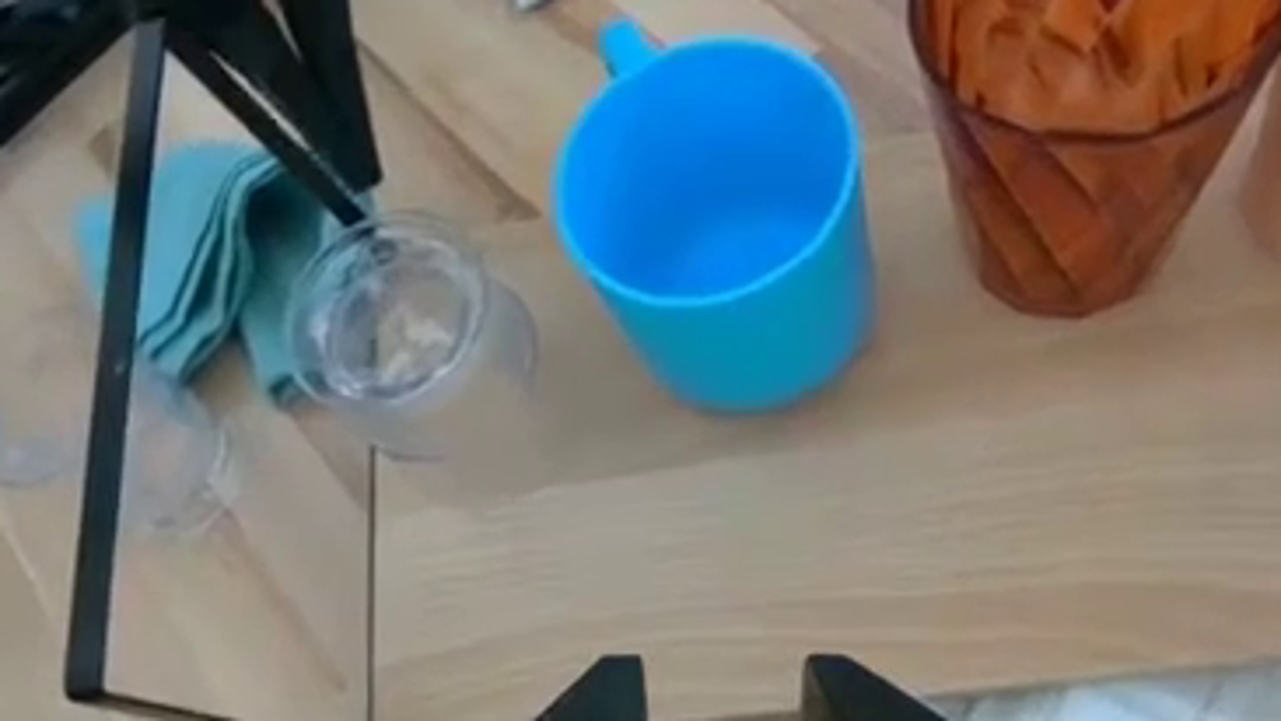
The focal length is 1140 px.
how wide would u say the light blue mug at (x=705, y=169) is The width across the light blue mug at (x=705, y=169) works out to 0.087 metres.
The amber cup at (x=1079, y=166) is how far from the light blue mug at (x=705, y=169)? distance from the light blue mug at (x=705, y=169) to the amber cup at (x=1079, y=166) is roughly 0.132 metres
